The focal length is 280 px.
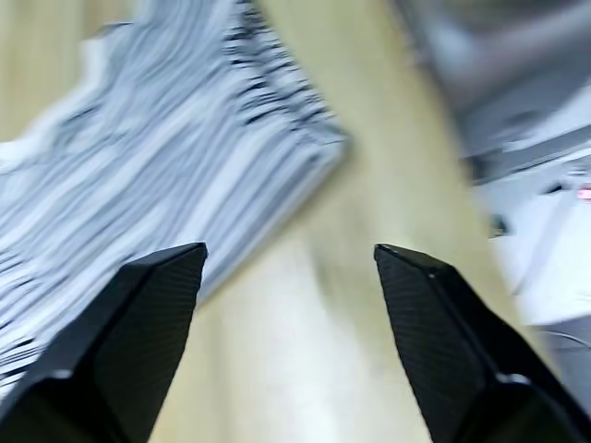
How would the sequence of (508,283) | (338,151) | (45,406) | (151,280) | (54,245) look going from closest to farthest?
(45,406) < (151,280) < (508,283) < (338,151) < (54,245)

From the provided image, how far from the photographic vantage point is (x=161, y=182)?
185 mm

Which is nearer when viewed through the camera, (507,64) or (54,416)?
(54,416)

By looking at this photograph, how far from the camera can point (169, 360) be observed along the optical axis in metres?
0.074

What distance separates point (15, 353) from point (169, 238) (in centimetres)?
15.8

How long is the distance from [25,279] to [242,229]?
196mm

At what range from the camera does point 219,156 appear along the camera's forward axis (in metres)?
0.165

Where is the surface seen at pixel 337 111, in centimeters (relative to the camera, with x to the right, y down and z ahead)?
(2.1, -6.6, 14.5)

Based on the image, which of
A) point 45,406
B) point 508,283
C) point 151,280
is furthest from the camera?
point 508,283

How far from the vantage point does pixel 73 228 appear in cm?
20.8

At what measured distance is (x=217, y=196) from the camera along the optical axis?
16.1 cm

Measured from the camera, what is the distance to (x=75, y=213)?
21.1cm

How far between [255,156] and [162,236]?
79 mm

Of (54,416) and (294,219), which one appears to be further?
(294,219)

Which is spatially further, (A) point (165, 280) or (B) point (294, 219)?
(B) point (294, 219)

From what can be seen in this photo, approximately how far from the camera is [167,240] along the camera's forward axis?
174 millimetres

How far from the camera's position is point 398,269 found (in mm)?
79

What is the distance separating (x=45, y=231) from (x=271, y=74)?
21.1cm

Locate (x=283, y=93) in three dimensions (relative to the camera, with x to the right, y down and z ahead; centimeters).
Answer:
(-0.8, -8.0, 15.6)

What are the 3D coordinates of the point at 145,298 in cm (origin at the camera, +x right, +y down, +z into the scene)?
(-3.4, 1.4, 6.2)

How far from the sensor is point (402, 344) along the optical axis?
0.082 meters

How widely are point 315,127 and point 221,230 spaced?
0.076m
